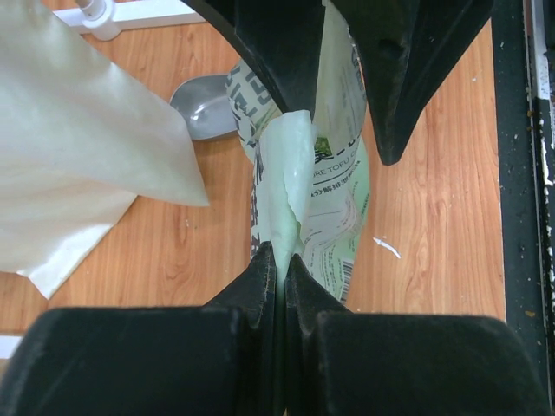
What's the depth to the surface at (x=352, y=290)? In mm, please.
around 363 mm
Out of the surface at (x=266, y=198) and the surface at (x=541, y=349), which one is the farther away?
the surface at (x=541, y=349)
What's the camera's distance to the surface at (x=125, y=276)? In mm, please.
around 442 mm
I want to know how far the surface at (x=199, y=313) is from the camera. In mm, please.
around 34 mm
What is the depth value of the surface at (x=167, y=263)? In mm, please.
around 428 mm
Looking at this photo, what's the depth of the surface at (x=100, y=255)? In mm, please.
around 457 mm
Calculate the distance from the surface at (x=199, y=313) to the surface at (x=100, y=255). In mm, please.
around 489 mm
